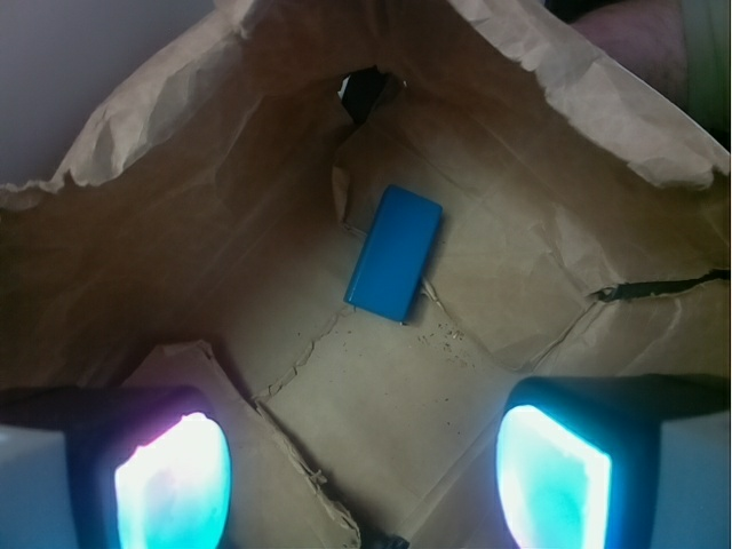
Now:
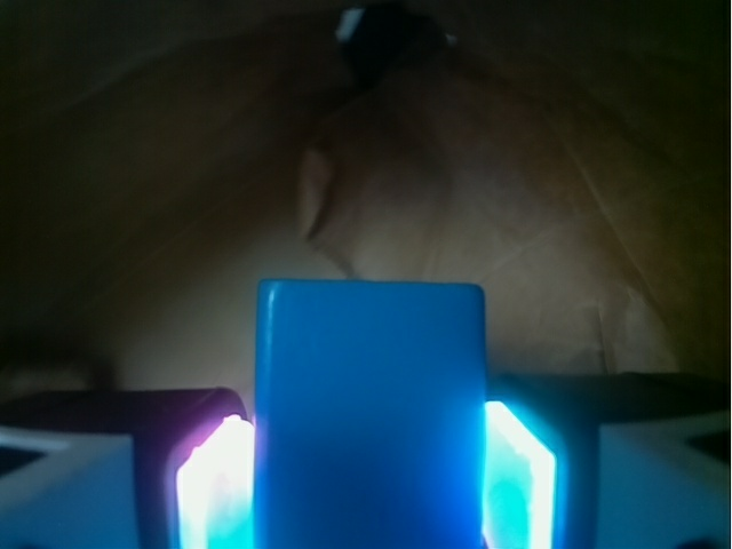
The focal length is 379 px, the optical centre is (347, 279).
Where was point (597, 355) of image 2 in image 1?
[550, 254]
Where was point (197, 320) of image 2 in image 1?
[280, 296]
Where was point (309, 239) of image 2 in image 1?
[343, 222]
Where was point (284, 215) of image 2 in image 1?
[324, 214]
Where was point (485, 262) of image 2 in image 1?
[461, 213]
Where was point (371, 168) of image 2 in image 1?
[374, 172]
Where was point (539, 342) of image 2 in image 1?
[509, 256]
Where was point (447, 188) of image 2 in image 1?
[425, 172]
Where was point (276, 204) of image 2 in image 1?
[317, 208]
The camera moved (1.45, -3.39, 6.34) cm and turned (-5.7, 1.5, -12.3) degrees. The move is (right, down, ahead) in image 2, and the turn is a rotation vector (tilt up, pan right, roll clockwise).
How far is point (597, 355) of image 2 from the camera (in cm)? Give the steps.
Same point in image 1: (550, 254)
Lens distortion: too large to triangulate
Depth ≈ 11.9 cm
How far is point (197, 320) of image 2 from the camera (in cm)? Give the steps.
Same point in image 1: (280, 296)
Lens distortion: small
With the camera's turn undone = (280, 296) rotated by (5.7, -1.5, 12.3) degrees = (272, 243)
Disparity in y = 243 − 320 = -77 px
Pixels from centre = 243 − 279 = -36 px
Depth = (focal length × move down − pixels from centre × move ahead) / disparity = (379 × (-3.39) − (-36) × 6.34) / (-77) = (-1284.81 − (-228.24)) / (-77) = -1056.57 / (-77) = 13.7 cm
